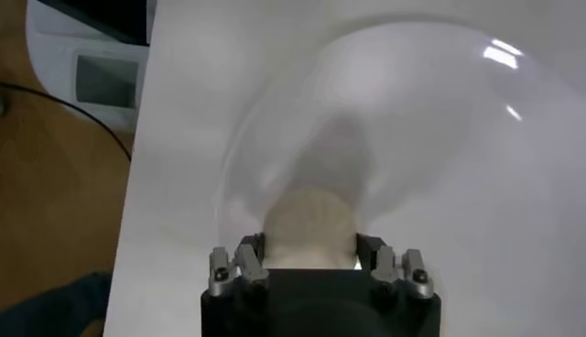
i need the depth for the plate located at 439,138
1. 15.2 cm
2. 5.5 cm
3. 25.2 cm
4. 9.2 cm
3

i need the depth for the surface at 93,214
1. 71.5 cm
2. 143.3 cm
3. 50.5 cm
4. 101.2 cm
4

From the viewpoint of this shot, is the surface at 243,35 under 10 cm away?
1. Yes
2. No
2

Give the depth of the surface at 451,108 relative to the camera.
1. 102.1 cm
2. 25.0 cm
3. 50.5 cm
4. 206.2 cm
2

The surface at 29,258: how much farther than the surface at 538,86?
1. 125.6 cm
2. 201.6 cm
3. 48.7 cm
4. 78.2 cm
4

